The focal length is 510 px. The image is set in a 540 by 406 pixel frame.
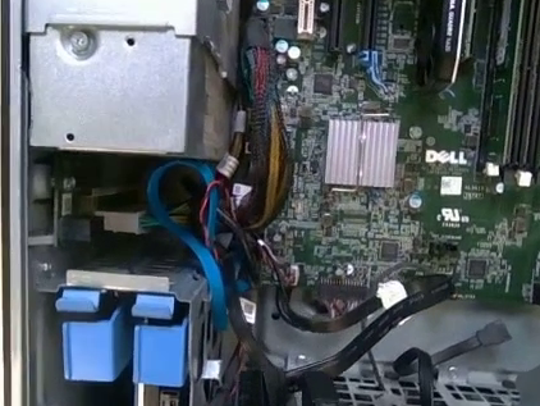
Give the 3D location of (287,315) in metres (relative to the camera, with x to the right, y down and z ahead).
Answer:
(0.011, 0.076, 0.340)

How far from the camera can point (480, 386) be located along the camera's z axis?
349 mm

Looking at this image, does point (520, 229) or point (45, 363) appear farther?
point (520, 229)

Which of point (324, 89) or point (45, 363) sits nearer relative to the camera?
point (45, 363)

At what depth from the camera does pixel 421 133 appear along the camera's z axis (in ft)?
1.085

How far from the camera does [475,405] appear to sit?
318mm

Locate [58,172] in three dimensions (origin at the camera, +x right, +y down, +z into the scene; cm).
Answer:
(-9.2, -1.3, 21.6)

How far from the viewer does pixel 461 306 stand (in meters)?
0.349

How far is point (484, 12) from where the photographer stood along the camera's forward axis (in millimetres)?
320

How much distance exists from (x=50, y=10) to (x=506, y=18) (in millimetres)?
253

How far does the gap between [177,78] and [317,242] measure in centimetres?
17.7

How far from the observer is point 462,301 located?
1.145 feet

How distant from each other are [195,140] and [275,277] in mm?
154

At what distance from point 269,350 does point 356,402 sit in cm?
7.6

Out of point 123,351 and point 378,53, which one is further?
point 378,53

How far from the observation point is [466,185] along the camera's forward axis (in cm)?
33.2

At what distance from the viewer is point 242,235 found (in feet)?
0.855
